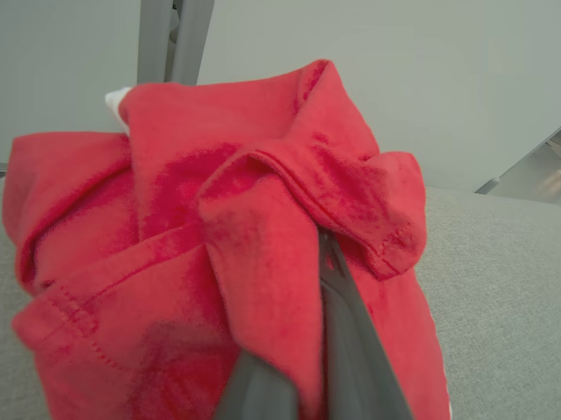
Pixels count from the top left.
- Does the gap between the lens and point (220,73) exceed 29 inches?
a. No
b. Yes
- a
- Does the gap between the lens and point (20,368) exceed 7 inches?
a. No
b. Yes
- a
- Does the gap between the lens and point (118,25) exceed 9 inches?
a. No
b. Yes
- b
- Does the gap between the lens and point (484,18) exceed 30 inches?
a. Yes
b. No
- b
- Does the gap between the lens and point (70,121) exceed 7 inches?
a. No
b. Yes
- b
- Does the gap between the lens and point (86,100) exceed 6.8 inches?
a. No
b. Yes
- b
